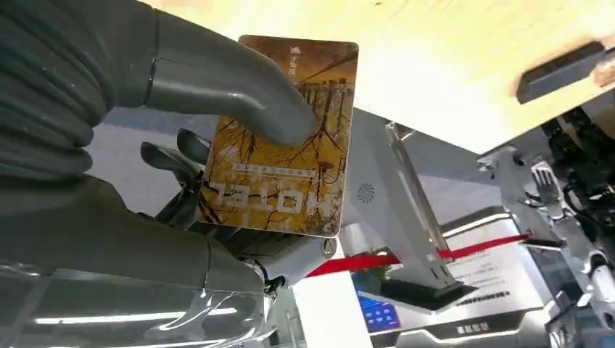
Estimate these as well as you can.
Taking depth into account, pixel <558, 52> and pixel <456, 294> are 105.2 cm apart.
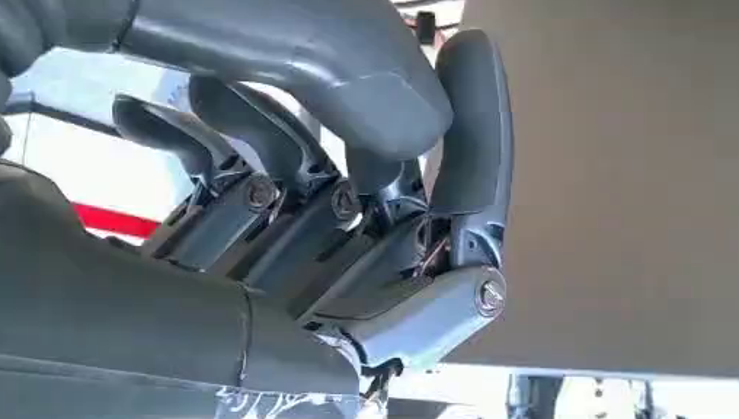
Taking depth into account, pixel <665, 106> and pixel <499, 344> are 11.8 cm apart.
